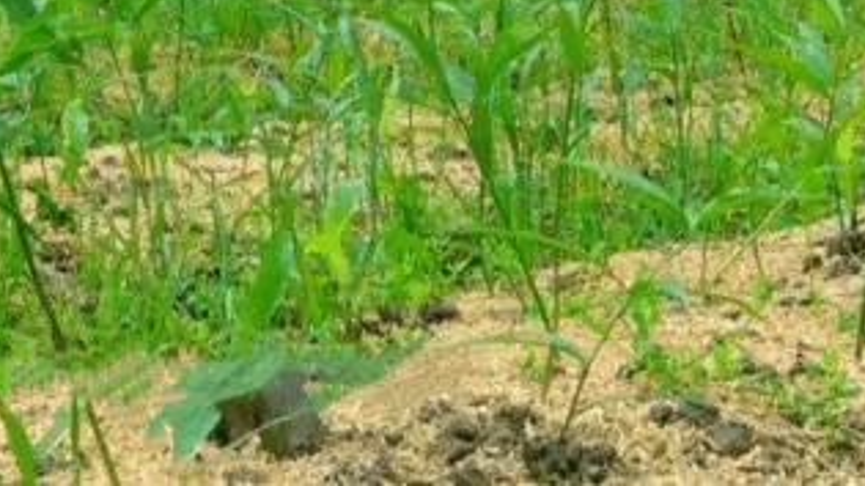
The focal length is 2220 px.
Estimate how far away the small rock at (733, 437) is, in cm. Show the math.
Edges: (706, 437), (755, 437)
Real span ≈ 4.5 cm
Span in pixels = 755 - 706 = 49 px
Distance from the camera = focal length × real span / span in pixels = 2220 × 4.5 / 49 = 203.9 cm
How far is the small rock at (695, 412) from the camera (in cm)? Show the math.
Edges: (676, 401), (720, 418)
Real span ≈ 4.5 cm
Span in pixels = √((720 - 676)² + (418 - 401)²) = 47 px
Distance from the camera = focal length × real span / span in pixels = 2220 × 4.5 / 47 = 212.6 cm
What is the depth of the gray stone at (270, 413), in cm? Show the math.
Edges: (214, 433), (327, 433)
Real span ≈ 10.5 cm
Span in pixels = 327 - 214 = 113 px
Distance from the camera = focal length × real span / span in pixels = 2220 × 10.5 / 113 = 206.3 cm
